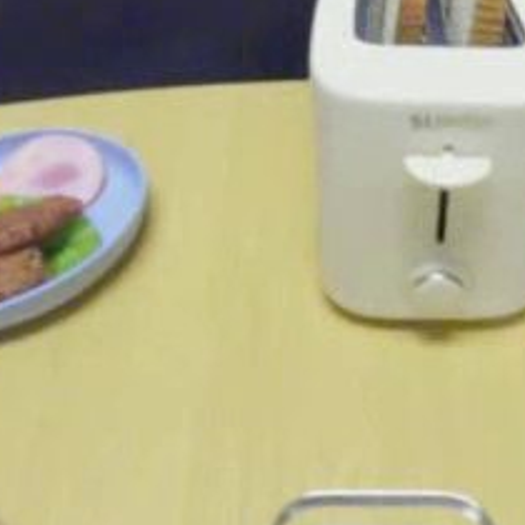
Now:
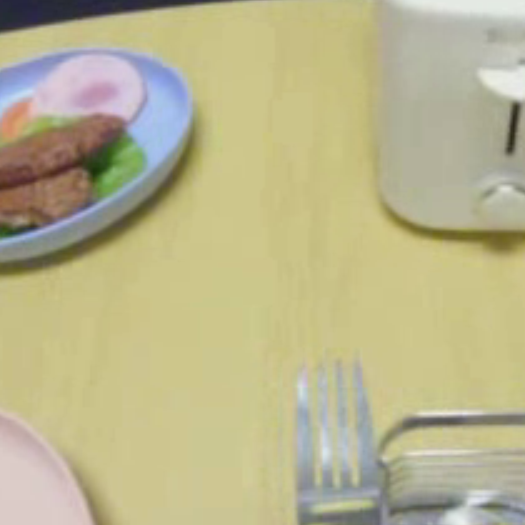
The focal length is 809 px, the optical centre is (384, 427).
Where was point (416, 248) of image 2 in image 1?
[353, 336]
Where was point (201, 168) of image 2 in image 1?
[152, 251]
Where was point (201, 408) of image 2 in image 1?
[132, 485]
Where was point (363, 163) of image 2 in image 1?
[308, 249]
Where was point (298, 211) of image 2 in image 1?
[241, 295]
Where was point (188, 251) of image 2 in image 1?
[133, 331]
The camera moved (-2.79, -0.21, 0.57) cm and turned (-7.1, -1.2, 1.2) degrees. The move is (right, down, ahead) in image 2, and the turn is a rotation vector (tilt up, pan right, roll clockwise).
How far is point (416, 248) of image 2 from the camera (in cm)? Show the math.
Same point in image 1: (353, 336)
Lens distortion: too large to triangulate
Depth ≈ 43.9 cm
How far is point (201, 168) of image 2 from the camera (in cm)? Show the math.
Same point in image 1: (152, 251)
Lens distortion: too large to triangulate
Depth ≈ 47.5 cm
